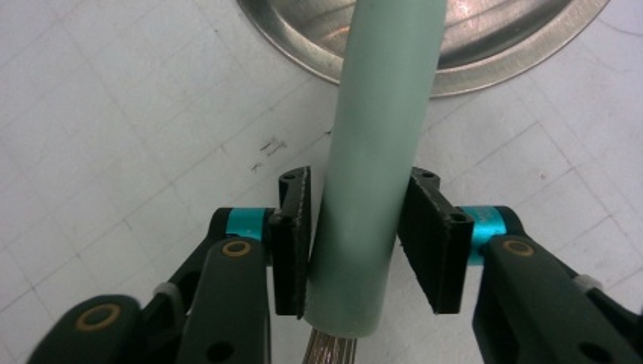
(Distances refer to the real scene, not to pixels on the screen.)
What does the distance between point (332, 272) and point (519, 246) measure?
39 millimetres

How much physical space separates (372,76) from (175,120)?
0.264 feet

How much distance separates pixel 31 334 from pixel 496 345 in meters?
0.164

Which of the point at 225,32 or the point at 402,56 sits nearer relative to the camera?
the point at 402,56

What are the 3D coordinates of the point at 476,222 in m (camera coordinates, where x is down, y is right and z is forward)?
(0.009, 0.035, 0.073)

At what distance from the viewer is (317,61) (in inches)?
4.38

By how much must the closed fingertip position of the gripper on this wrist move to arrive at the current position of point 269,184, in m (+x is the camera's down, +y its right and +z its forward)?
(-0.006, -0.027, 0.003)

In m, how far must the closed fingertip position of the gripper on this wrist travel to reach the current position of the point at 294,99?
0.040

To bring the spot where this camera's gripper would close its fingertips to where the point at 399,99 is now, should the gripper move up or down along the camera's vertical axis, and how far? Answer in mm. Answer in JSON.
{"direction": "up", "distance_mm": 24}

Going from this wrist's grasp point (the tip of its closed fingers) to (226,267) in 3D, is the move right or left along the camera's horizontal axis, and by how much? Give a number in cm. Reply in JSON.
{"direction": "left", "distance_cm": 2.6}

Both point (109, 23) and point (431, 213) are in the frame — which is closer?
point (431, 213)

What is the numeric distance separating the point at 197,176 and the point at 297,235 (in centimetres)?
6.7

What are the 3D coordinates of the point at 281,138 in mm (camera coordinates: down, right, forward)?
(-15, -14, 115)

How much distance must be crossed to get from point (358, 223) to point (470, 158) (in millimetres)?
60

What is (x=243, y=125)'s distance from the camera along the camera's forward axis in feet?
0.384

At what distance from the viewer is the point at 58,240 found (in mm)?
126

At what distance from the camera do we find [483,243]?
0.234 ft

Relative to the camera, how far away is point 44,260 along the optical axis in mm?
127

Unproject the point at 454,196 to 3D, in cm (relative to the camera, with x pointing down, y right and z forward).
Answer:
(0.5, 4.6, 11.3)

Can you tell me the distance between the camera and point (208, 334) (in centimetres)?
4.5

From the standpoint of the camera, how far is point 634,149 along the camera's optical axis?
107 millimetres

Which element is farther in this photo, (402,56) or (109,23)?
(109,23)

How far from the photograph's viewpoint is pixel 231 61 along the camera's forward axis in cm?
11.8

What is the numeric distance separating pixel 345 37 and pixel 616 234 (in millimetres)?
111

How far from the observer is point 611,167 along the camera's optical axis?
10.8 cm
